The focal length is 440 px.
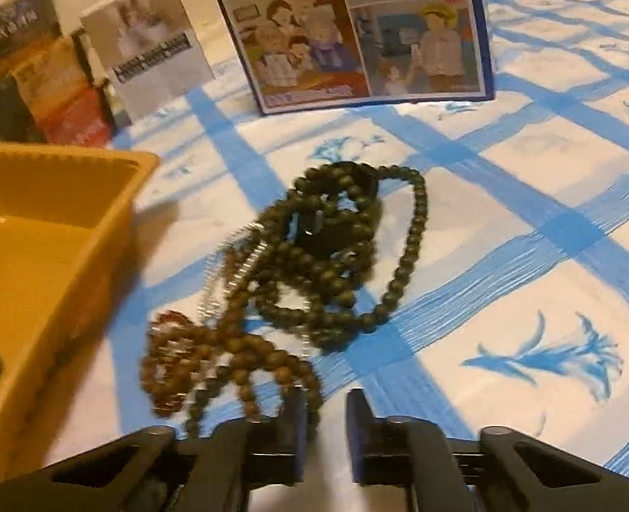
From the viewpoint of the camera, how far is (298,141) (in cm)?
35.9

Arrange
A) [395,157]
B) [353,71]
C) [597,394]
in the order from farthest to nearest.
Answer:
[353,71], [395,157], [597,394]

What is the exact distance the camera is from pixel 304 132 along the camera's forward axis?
369 mm

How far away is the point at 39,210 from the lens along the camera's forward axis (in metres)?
0.338

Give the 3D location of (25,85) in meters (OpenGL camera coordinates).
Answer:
(-0.352, 0.215, -0.442)

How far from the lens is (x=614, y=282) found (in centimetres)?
17.1

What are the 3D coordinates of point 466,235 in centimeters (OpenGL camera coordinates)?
(7.7, 1.1, -22.2)

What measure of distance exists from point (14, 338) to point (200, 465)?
27.0 cm

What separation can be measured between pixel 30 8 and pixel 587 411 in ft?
2.154

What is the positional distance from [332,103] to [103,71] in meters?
0.379

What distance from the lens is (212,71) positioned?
64.2cm

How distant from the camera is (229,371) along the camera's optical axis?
0.201 meters

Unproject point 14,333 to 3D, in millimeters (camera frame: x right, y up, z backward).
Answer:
(-213, -51, -266)

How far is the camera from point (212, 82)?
59.1 cm

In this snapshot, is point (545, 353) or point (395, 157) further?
point (395, 157)

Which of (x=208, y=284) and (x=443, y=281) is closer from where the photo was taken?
(x=443, y=281)

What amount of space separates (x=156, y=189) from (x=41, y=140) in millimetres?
241

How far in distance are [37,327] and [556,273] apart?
25.5cm

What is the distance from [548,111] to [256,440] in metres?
0.317

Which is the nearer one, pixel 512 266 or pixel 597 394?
pixel 597 394

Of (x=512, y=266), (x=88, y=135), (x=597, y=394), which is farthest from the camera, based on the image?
(x=88, y=135)

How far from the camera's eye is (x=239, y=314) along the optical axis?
0.221 m

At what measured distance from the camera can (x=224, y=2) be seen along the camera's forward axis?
13.92 inches
